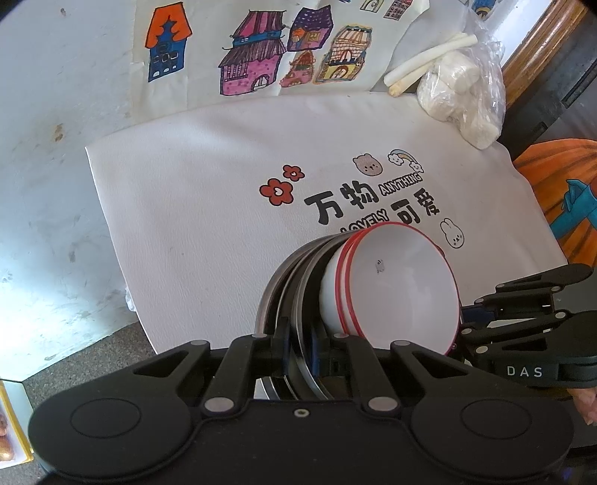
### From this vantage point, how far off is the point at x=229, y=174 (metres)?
About 0.240 m

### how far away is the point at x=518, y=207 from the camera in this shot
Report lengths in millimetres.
About 417 mm

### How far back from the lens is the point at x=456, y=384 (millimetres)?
About 62 mm

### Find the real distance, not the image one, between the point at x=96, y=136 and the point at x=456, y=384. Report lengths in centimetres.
About 32.6 cm

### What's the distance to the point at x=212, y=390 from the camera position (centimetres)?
About 6.4 cm

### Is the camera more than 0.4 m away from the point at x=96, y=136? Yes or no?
No

